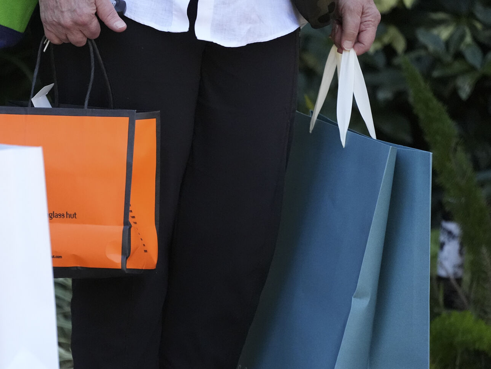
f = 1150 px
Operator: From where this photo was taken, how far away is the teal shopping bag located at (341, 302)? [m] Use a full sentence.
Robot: The camera is separated from the teal shopping bag located at (341, 302) by 1.50 m.
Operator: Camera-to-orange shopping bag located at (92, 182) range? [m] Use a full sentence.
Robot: From the viewpoint of this photo, the orange shopping bag located at (92, 182) is 1.36 m away.
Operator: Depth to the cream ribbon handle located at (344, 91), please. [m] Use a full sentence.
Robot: Measured from the camera, the cream ribbon handle located at (344, 91) is 1.51 m away.
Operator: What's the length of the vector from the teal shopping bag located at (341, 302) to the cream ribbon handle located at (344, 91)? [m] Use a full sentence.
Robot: The segment joining the teal shopping bag located at (341, 302) and the cream ribbon handle located at (344, 91) has a length of 0.28 m.
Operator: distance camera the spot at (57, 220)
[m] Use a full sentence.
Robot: From the viewpoint of this photo, the spot at (57, 220) is 1.36 m away.
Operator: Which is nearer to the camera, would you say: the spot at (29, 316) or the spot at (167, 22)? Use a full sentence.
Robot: Weighing the spot at (29, 316) against the spot at (167, 22) for camera distance, the nearer is the spot at (29, 316).
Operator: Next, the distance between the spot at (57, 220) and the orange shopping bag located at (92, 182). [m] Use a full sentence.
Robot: From the spot at (57, 220) to the orange shopping bag located at (92, 182) it is 0.06 m.
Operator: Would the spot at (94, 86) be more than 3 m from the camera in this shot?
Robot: No.
